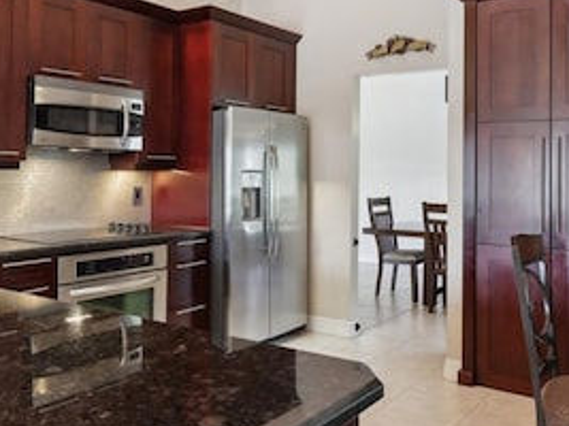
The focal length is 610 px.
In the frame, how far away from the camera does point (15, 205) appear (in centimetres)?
409

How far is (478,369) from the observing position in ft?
12.2

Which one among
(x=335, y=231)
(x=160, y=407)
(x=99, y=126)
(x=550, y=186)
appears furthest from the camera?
(x=335, y=231)

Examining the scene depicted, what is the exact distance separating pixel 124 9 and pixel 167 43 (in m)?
0.39

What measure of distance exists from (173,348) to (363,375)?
43 centimetres

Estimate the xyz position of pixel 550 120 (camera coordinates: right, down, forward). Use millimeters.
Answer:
(1557, -541, 3361)

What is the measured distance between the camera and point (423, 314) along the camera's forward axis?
576cm

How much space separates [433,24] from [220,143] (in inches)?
71.7

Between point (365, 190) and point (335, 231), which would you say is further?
point (365, 190)

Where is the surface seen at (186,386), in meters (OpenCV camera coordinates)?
(-0.16, 0.29, 1.06)

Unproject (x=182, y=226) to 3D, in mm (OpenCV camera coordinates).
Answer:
(-722, 94, 4605)

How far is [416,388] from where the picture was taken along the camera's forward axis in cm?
374

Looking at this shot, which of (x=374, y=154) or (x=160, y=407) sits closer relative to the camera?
(x=160, y=407)

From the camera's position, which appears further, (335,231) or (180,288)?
(335,231)

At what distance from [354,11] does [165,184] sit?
204cm

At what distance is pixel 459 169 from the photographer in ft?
12.6

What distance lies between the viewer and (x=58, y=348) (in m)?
1.36

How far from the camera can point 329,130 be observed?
198 inches

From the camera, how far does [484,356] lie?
3.67m

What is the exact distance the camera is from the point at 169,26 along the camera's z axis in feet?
15.1

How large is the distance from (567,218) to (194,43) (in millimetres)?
2860

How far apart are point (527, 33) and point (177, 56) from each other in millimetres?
2515

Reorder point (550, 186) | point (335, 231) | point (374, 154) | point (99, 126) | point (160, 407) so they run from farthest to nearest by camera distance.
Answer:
1. point (374, 154)
2. point (335, 231)
3. point (99, 126)
4. point (550, 186)
5. point (160, 407)
